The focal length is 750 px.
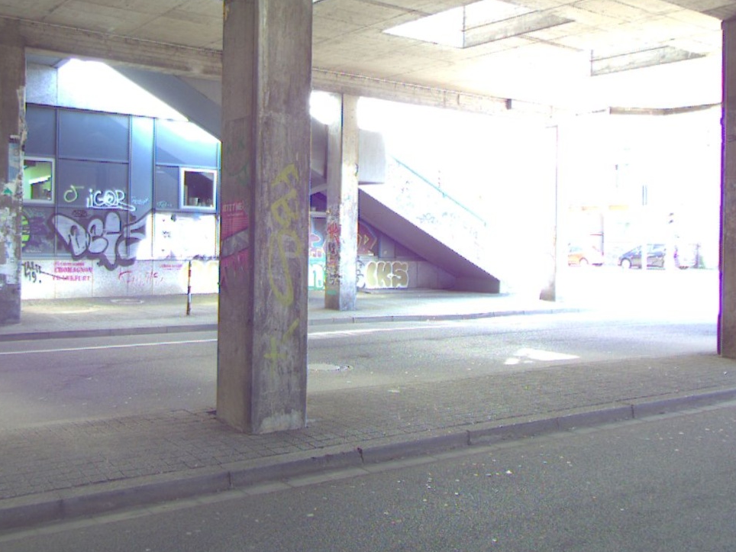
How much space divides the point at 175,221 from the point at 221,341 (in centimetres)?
1274

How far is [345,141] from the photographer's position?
16018 mm

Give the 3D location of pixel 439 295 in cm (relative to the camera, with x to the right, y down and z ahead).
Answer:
(165, 45, 1869)

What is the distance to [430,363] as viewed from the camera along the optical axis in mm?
9007

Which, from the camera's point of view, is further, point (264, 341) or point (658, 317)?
point (658, 317)

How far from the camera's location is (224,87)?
528cm

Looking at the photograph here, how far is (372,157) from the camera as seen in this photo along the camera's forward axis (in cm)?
1728

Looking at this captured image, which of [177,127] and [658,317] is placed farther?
[177,127]

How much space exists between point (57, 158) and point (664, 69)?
508 inches

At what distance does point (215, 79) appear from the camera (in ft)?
17.4

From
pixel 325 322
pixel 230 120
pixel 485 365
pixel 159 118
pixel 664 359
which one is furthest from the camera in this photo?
pixel 159 118

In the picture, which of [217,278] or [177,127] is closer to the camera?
[217,278]

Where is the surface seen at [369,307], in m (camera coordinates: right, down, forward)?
(-0.01, 0.61, 15.59)

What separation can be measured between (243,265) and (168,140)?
1293cm

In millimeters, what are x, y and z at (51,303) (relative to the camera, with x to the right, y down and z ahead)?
(-6241, 538, 14140)

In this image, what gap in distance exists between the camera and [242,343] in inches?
204

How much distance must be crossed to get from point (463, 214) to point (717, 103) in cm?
1109

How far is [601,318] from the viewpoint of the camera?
50.2 ft

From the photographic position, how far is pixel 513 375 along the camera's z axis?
7.75m

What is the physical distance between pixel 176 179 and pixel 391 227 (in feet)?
21.0

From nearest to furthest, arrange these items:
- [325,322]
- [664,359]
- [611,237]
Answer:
[664,359], [325,322], [611,237]

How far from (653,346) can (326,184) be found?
24.5 feet

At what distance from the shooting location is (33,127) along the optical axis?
15106 mm
